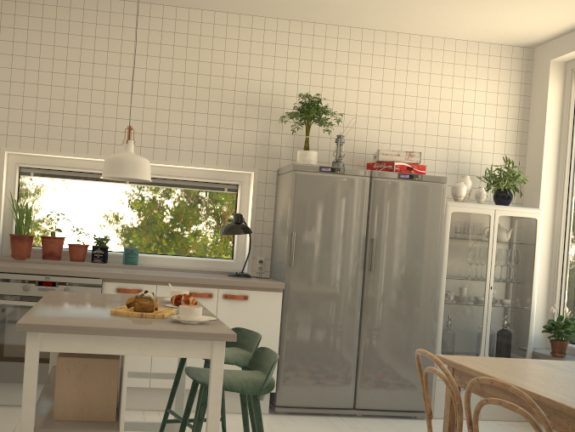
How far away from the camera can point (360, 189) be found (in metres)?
5.38

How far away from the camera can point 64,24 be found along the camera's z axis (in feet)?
17.8

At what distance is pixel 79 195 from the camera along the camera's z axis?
5602mm

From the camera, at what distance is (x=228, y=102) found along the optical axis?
224 inches

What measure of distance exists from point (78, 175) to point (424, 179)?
255cm

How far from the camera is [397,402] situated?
541 cm

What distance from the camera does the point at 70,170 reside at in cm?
558

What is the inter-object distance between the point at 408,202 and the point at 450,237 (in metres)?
0.44

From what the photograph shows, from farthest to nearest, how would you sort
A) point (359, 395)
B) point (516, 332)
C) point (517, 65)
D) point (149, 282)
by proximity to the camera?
1. point (517, 65)
2. point (516, 332)
3. point (359, 395)
4. point (149, 282)

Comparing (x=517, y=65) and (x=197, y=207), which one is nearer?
(x=197, y=207)

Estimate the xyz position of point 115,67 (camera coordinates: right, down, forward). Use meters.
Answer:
(-1.26, -1.09, 5.51)

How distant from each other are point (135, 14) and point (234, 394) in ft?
9.35

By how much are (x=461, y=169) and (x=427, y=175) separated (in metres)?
0.72

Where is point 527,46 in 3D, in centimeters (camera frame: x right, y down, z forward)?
(191, -134, 623)

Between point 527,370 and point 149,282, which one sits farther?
point 149,282

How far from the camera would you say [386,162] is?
5562 mm

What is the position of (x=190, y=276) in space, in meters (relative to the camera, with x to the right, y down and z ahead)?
(-0.66, 0.41, 5.07)

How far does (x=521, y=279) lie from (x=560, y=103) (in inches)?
56.2

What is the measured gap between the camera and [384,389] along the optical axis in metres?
5.39

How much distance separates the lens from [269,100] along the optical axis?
577 cm

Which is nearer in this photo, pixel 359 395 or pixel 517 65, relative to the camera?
pixel 359 395

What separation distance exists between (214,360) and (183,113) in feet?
10.4

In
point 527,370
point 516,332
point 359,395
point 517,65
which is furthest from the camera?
point 517,65
